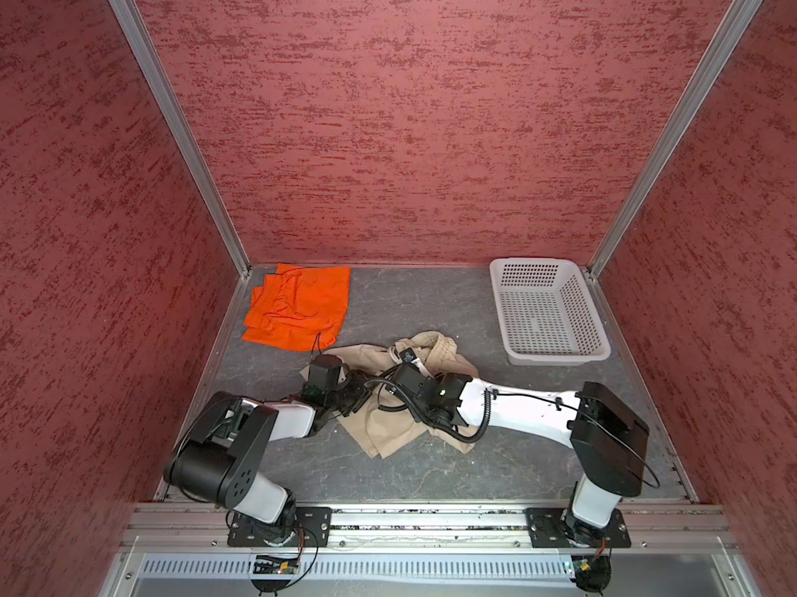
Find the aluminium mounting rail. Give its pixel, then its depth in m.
(358, 528), 0.765 m
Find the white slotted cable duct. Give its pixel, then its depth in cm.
(227, 566), 71.4 cm
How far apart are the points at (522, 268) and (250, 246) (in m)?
0.878
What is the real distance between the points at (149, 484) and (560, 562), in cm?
88.4
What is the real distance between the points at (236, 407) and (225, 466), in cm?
9.2
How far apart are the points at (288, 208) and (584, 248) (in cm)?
95.7
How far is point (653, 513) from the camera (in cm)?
78.8
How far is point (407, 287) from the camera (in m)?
1.188
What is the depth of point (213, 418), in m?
0.485
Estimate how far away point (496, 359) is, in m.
1.020
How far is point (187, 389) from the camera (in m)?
0.965
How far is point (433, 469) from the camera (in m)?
0.831
